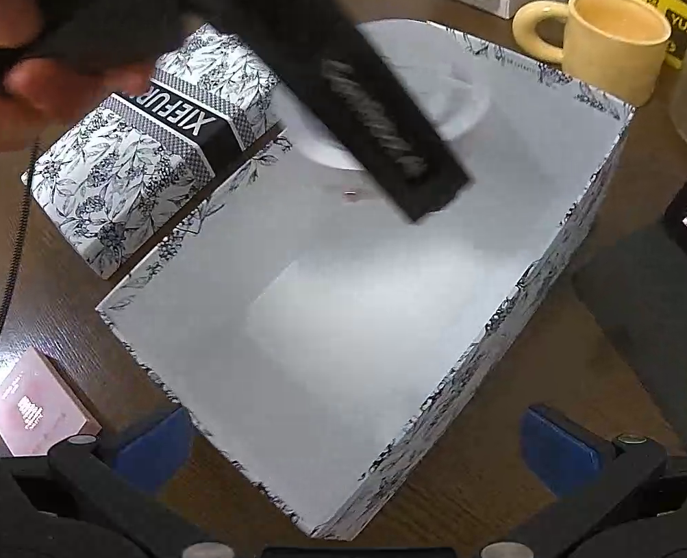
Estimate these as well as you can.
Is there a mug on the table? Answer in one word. Yes
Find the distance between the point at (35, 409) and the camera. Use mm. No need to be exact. The depth is 318 millimeters.
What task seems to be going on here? Possibly packing or unpacking a box
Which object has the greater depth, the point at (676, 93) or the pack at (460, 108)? The point at (676, 93) is the more distant one.
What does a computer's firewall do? A firewall monitors network traffic and blocks connections that its rules don't allow.
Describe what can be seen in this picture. An open box with a white inside and a black-and-white leafy pattern sits on a dark wooden table, with a matching patterned package beside it. A hand at the top left holds a black object over the box, near a clear round plastic item. A mug and a small pink box are also on the table, and the gripper's two jaws show at the bottom.
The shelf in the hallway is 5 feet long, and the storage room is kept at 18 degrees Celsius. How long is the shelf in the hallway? The hallway shelf is 5 feet long.
